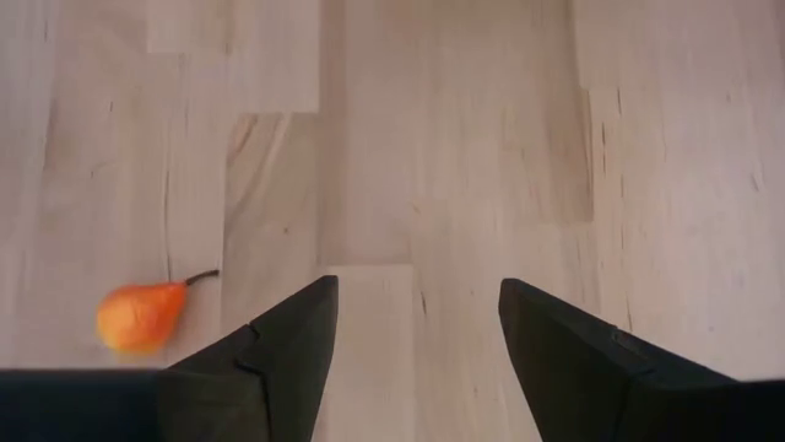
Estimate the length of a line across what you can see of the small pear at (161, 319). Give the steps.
True size ≈ 2.7 cm
Edges: (155, 285), (166, 344)
Size in the image = √((166 − 155)² + (344 − 285)²) = 60 px
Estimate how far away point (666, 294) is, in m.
0.195
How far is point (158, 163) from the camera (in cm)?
19.9
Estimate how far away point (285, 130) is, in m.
0.203
